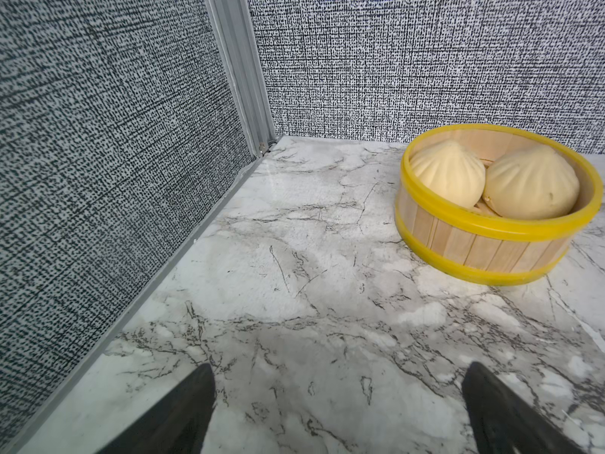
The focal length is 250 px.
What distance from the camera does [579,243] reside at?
0.693ft

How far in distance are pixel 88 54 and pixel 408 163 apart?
0.31 meters

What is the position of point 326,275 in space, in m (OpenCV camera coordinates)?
(0.025, 0.043, 0.237)

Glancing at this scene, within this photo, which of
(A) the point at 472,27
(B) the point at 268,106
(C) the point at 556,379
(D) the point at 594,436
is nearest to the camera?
(D) the point at 594,436

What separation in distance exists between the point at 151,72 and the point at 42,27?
9.2cm

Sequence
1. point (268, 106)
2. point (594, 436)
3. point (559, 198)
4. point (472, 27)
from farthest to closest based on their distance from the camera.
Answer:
point (268, 106) → point (472, 27) → point (559, 198) → point (594, 436)

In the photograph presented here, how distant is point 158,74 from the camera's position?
32.9 cm

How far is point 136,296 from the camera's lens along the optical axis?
1.078ft

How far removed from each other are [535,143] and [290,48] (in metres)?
0.36

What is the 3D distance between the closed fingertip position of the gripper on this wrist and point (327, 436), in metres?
0.09

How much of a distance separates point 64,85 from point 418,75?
0.41m

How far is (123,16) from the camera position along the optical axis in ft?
0.95

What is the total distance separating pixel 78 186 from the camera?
0.27 meters

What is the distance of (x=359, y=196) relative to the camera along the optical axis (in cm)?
31.2

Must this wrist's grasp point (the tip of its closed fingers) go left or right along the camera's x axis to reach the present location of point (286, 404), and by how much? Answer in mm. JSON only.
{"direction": "left", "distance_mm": 22}

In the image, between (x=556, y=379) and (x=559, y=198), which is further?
(x=559, y=198)

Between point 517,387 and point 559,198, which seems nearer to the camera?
point 517,387

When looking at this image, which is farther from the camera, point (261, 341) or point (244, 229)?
point (244, 229)

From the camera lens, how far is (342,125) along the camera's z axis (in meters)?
0.45

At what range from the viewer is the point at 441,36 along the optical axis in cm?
33.2

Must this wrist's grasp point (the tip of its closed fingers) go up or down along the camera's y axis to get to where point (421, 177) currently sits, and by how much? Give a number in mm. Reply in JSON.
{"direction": "up", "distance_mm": 96}

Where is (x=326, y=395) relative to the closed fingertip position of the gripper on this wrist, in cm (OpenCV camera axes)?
(0.5, 5.4, 7.7)

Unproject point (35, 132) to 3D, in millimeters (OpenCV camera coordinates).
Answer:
(-212, -71, 239)

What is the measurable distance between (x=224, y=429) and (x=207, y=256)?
153 millimetres

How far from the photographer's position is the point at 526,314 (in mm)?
177

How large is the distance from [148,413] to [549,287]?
10.87 inches

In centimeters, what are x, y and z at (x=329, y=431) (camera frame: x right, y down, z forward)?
(1.8, 12.0, 15.5)
